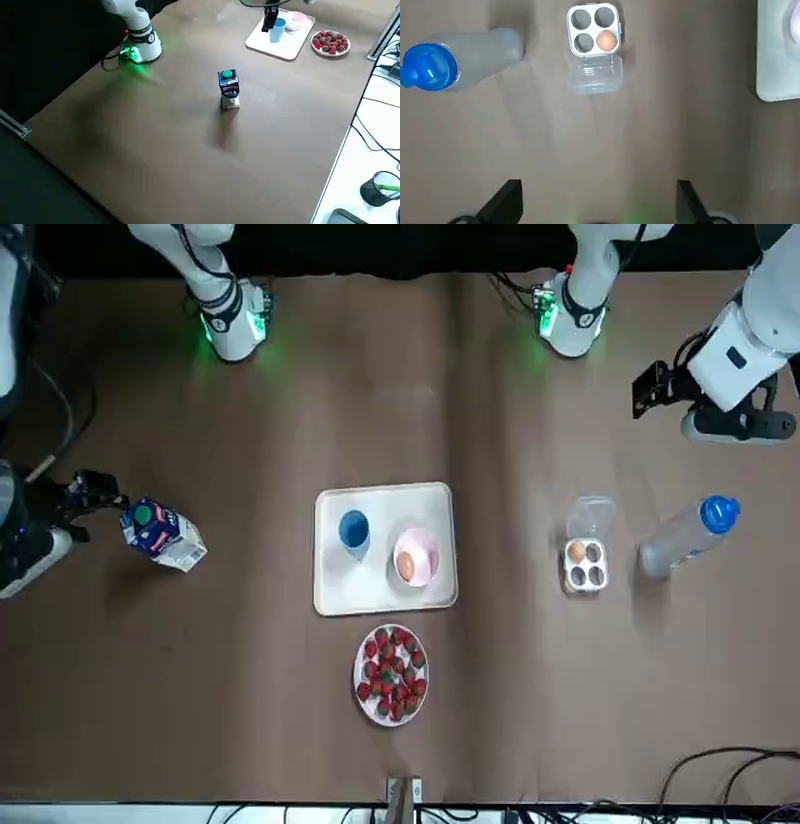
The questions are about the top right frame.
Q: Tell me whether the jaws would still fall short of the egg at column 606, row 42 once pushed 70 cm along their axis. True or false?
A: false
